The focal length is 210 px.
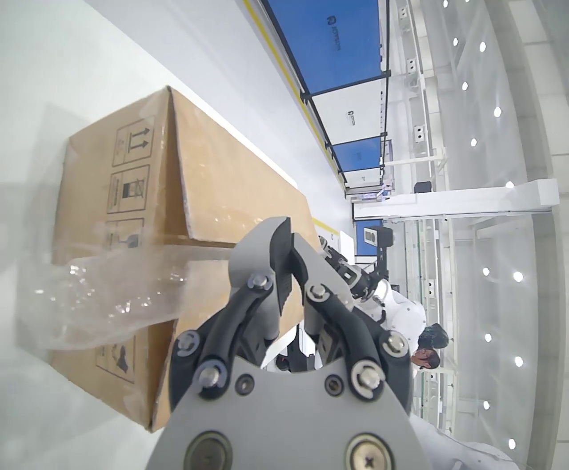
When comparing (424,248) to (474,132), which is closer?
(474,132)

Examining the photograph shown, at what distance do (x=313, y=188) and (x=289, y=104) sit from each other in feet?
3.960

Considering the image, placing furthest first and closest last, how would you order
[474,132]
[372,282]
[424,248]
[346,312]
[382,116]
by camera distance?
[424,248]
[474,132]
[382,116]
[372,282]
[346,312]

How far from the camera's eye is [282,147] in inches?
88.32

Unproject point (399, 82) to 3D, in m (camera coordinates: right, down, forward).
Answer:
(2.752, -3.878, 5.183)

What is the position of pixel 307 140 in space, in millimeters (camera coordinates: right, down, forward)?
(240, -1331, 2991)

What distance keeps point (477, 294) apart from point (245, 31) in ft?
23.599

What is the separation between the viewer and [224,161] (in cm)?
19.1

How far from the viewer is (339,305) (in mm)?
81

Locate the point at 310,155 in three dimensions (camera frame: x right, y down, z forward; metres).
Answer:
(0.282, -1.167, 3.098)

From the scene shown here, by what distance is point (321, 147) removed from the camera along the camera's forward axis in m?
3.706

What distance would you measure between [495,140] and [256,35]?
18.347 ft

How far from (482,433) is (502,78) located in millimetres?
8058

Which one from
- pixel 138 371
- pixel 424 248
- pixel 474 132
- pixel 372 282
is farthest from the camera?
pixel 424 248

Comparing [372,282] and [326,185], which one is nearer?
[372,282]

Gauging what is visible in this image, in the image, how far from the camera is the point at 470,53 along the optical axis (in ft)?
14.800

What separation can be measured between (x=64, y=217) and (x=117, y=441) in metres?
0.276

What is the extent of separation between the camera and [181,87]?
334 millimetres

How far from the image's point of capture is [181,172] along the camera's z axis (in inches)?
5.73

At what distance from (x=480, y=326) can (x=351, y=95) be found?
251.01 inches

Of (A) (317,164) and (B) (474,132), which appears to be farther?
(B) (474,132)

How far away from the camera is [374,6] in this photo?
1698 millimetres

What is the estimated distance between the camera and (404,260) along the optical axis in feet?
21.258
